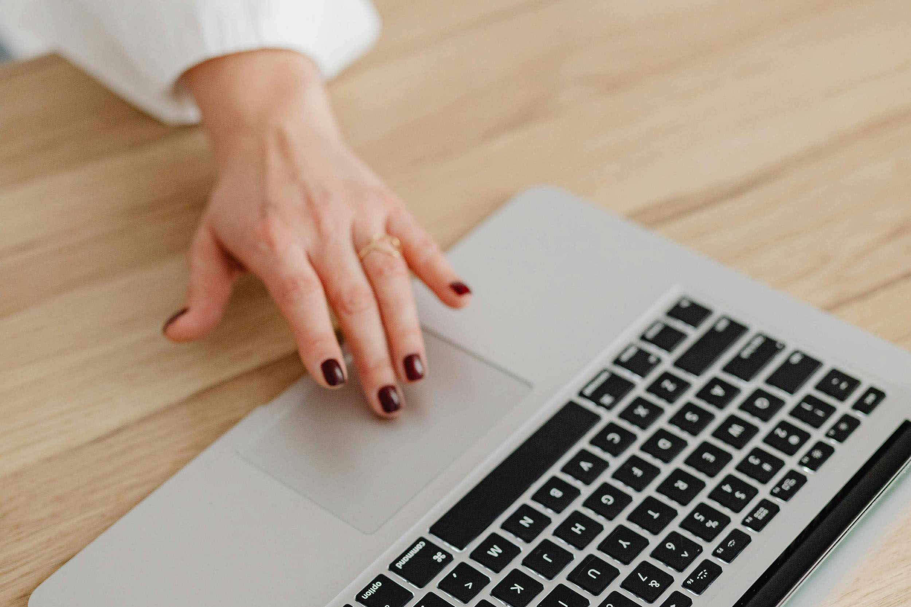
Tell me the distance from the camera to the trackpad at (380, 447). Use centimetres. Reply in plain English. 59 centimetres.
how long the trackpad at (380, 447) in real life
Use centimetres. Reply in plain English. Looks like 11 centimetres.
